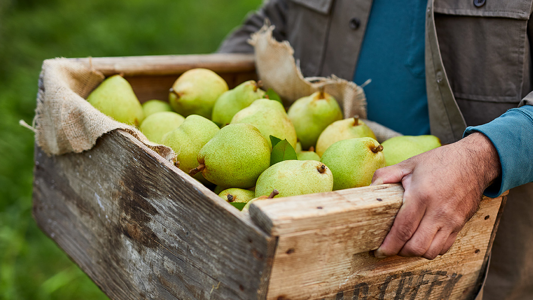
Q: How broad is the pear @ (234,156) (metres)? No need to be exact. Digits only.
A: 0.07
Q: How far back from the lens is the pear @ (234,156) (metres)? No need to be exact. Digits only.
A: 0.68
